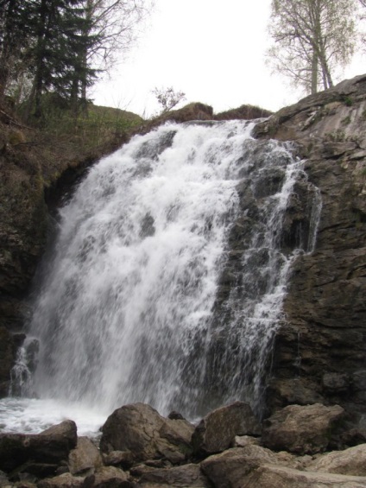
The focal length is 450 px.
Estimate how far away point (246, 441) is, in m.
5.939
